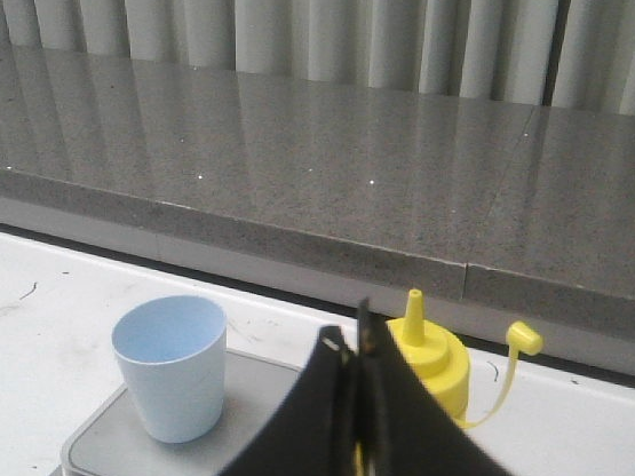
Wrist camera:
> Hit the cup sideways toward the nearest side edge of the frame. Which way is that, right or left?
left
> Should the operator aim the camera further left or right to frame the cup in the middle?
left
> To get rid of the part of the scale at [112, 460] with a single half-width crop, which side should I cut away, left or right?
left
